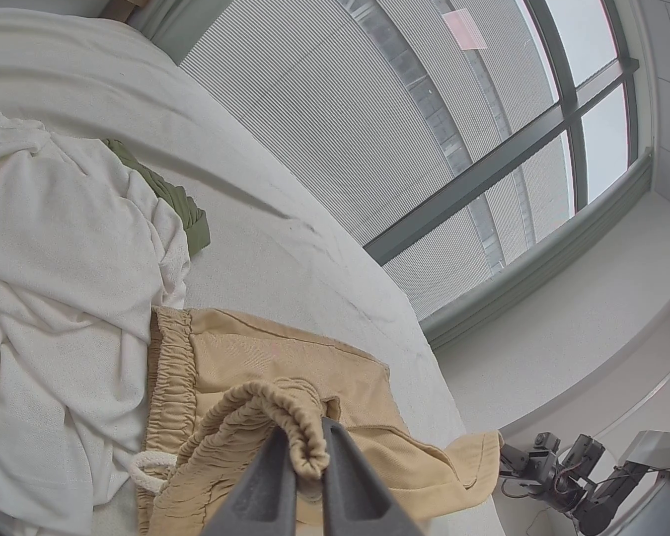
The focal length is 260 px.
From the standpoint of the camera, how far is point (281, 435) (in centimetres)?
6.3

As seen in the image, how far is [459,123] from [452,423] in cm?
137.0

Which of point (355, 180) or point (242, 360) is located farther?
point (355, 180)

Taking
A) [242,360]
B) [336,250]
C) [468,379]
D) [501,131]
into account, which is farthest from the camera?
[468,379]

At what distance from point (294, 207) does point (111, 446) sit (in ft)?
2.19

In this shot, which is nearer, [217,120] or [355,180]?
[217,120]

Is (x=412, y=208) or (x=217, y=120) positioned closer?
(x=217, y=120)

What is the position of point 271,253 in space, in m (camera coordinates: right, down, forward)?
(-0.105, -0.025, 0.422)

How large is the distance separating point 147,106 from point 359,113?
941mm

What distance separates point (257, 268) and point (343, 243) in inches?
25.26

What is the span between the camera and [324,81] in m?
0.96

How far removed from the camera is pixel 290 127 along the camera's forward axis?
1031 millimetres

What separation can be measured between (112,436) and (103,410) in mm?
16

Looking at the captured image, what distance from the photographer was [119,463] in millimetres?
87

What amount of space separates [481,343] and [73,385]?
221.5 centimetres

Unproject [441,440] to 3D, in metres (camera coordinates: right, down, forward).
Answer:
(0.298, 0.452, 0.583)

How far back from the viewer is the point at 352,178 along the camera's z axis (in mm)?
1254

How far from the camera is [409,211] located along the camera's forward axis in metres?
1.47

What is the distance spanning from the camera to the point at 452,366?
1848 millimetres

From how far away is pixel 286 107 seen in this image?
0.98 metres

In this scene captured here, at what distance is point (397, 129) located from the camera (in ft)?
3.79

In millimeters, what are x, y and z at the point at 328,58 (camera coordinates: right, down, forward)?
(-3, -867, 903)

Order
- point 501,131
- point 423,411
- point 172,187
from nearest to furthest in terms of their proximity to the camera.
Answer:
1. point 172,187
2. point 423,411
3. point 501,131
